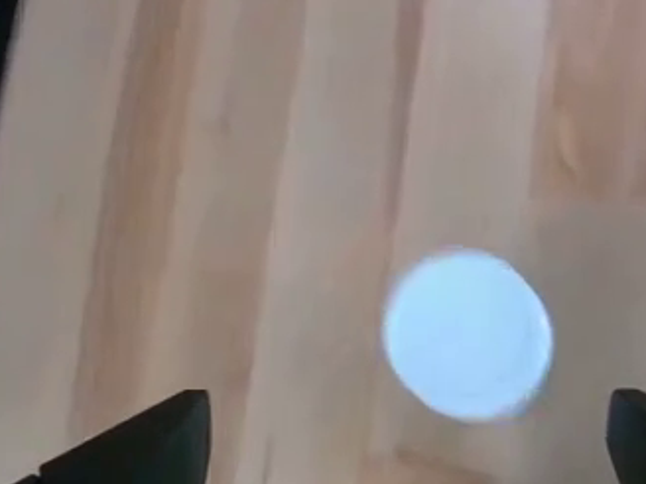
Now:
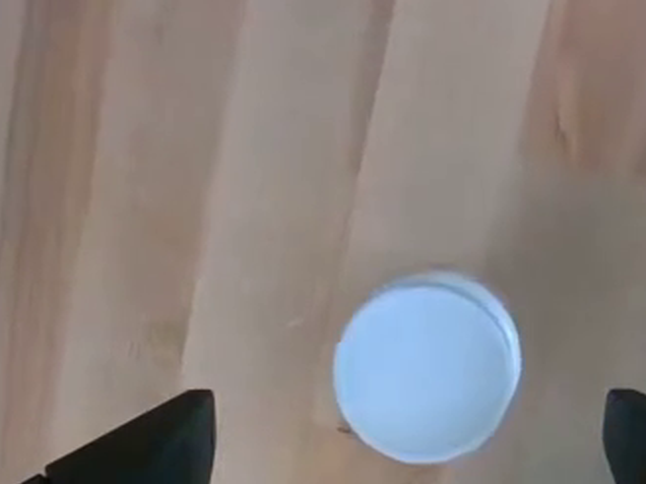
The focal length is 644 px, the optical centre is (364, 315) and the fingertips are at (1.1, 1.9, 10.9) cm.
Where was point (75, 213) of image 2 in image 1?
[151, 284]
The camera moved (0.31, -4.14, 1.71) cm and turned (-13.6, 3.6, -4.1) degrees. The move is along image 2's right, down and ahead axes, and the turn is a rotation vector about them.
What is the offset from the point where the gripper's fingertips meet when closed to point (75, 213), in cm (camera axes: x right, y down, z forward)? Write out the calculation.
Match in image 1: (151, 284)
Lens distortion: small
With the camera's turn undone = (151, 284) rotated by (13.6, -3.6, 4.1) degrees = (103, 105)
Parallax in y = 105 - 213 = -108 px
Pixels from centre = 105 - 315 = -210 px
Depth = (focal length * move down - pixels from centre * move ahead) / parallax = (644 * (-4.14) - (-210) * 1.71) / (-108) = (-2666.16 - (-359.1)) / (-108) = -2307.06 / (-108) = 21.4 cm
Right of the camera = (x - centre x) * depth / focal length = (75 - 364) * 21.4 / 644 = -9.6 cm
Down from the camera = (y - centre y) * depth / focal length = (213 - 315) * 21.4 / 644 = -3.4 cm
Offset = (right, down, depth) - fingertips = (-9.6, -3.4, 21.4) - (1.1, 1.9, 10.9) = (-10.7, -5.3, 10.5) cm
Is that point where the fingertips would close? no
